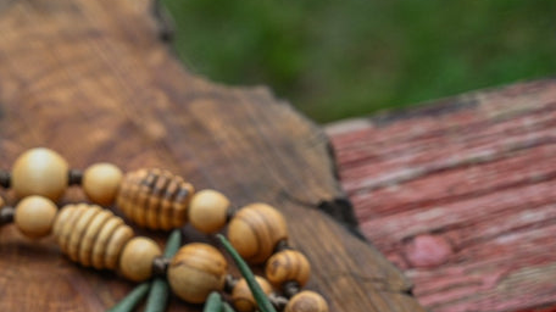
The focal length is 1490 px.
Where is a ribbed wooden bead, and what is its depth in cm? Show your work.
Pixel: (155, 199)
Edge pixels: (118, 191), (187, 206)
Size in pixels = sqrt((187 - 118)**2 + (206 - 191)**2) = 71 px
Physical size ~ 1.8 cm
Depth = focal length * physical size / size in pixels = 1490 * 1.8 / 71 = 37.8 cm
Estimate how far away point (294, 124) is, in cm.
41.5
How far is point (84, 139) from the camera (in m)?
0.415
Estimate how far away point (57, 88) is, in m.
0.431
